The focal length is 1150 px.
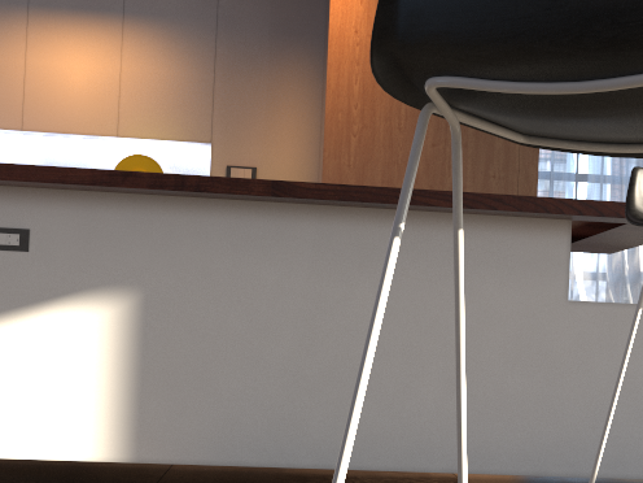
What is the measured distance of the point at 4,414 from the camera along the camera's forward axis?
3.44 metres

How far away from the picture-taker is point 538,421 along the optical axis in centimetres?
350

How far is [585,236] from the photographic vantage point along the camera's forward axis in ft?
14.7

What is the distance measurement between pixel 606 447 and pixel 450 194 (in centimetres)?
93

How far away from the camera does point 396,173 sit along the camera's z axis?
5685mm

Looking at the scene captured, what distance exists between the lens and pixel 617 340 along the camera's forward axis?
3.54 m

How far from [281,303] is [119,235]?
52 cm

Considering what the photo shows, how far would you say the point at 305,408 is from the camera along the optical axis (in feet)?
11.4

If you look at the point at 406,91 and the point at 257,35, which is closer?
the point at 406,91

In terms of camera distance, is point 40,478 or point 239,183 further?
point 40,478

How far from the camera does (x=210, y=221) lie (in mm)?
3519

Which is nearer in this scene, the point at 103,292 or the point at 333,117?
the point at 103,292

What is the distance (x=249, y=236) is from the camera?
3.52 meters

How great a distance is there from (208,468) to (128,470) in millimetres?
326

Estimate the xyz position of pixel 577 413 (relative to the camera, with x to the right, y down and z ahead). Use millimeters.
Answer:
(799, 535, 3510)

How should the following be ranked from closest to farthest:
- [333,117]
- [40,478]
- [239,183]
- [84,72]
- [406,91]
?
[406,91], [239,183], [40,478], [333,117], [84,72]

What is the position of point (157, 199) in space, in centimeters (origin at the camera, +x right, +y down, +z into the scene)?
(-49, -12, 352)

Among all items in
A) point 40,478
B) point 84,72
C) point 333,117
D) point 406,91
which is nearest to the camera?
point 406,91

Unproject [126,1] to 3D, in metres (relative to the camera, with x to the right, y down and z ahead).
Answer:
(-1.02, -1.25, 6.27)

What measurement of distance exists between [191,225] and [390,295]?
2.10ft

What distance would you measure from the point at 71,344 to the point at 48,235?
0.33m

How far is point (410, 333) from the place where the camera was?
11.5 feet

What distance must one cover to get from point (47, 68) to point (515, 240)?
3.47 m
